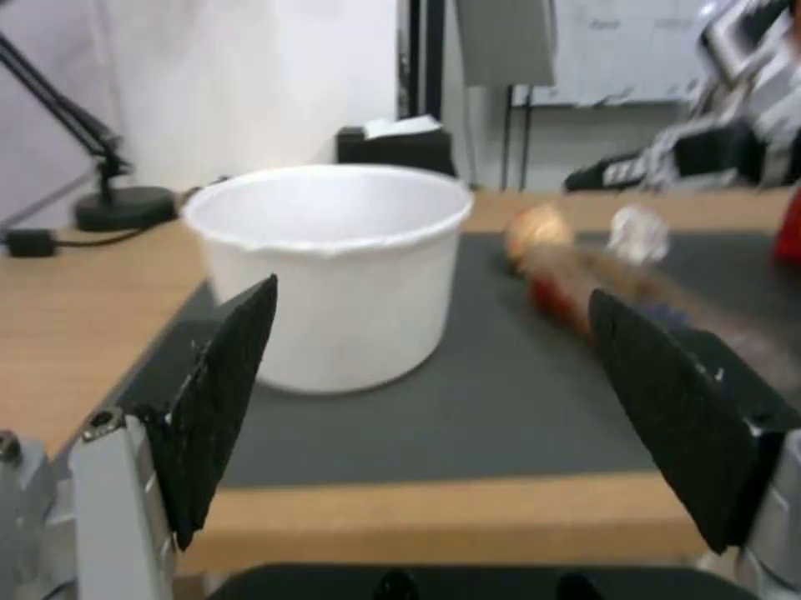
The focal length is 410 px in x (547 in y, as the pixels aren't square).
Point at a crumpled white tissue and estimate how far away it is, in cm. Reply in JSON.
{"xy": [638, 233], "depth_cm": 45.7}
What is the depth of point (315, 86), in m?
0.797
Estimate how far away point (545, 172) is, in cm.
315.9
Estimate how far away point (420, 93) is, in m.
0.954
